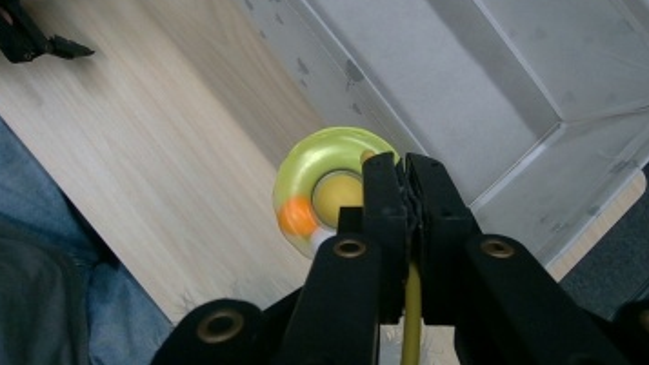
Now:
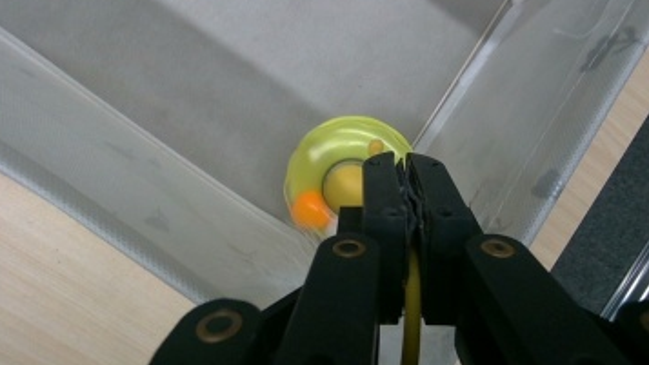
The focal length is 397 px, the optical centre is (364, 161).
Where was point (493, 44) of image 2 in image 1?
[545, 146]
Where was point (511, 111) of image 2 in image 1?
[567, 183]
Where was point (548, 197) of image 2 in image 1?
[594, 215]
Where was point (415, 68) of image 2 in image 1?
[498, 146]
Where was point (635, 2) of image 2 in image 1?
[638, 151]
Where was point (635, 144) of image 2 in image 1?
[596, 253]
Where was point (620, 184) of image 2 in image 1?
[578, 283]
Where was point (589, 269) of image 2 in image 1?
hidden
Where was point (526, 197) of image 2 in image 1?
[583, 214]
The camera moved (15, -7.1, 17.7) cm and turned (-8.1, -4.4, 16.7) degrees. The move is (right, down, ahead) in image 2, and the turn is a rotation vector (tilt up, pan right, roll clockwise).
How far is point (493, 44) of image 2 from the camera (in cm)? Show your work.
Same point in image 1: (545, 146)
Lens distortion: small
Corrected for the turn = (545, 146) rotated by (8.1, 4.4, -16.7) degrees = (567, 28)
Shift in x = 567 - 493 = 74 px
Pixels from centre = 567 - 364 = 203 px
Depth = (focal length · move right - pixels from centre · move ahead) / shift = (397 · 15 - 203 · 17.7) / 74 = (5955 - 3593.1) / 74 = 2361.9 / 74 = 31.9 cm
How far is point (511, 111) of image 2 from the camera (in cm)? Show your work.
Same point in image 1: (567, 183)
Lens distortion: small
Corrected for the turn = (567, 183) rotated by (8.1, 4.4, -16.7) degrees = (599, 60)
Shift in x = 599 - 511 = 88 px
Pixels from centre = 599 - 364 = 235 px
Depth = (focal length · move right - pixels from centre · move ahead) / shift = (397 · 15 - 235 · 17.7) / 88 = (5955 - 4159.5) / 88 = 1795.5 / 88 = 20.4 cm
